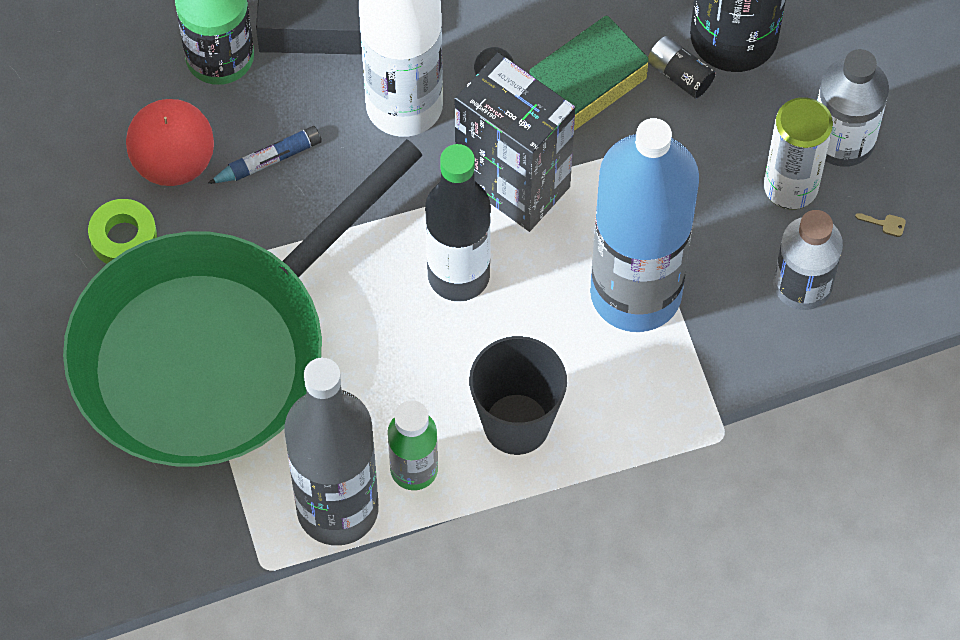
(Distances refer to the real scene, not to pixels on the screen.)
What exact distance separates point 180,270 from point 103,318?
0.087 meters

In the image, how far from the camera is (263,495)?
8.932 ft

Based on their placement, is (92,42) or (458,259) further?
(92,42)

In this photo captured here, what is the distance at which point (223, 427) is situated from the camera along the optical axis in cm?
274.7

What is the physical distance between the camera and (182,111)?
281.0 centimetres

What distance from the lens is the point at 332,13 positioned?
288.5 cm

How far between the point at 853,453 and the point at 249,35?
0.958m

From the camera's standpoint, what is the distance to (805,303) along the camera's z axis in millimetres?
2790

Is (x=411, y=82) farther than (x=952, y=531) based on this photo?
No

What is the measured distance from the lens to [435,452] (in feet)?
8.782

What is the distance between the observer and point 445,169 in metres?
2.605

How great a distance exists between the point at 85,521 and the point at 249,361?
21.6cm

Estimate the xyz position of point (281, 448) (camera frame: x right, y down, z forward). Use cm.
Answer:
(-18.4, 11.9, 274.2)

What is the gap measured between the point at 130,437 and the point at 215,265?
18.9 cm

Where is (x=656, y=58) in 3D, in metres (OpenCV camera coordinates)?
(0.173, -0.256, 2.889)

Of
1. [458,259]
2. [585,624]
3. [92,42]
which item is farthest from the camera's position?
[585,624]

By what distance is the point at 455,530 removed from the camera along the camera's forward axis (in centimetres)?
337.9
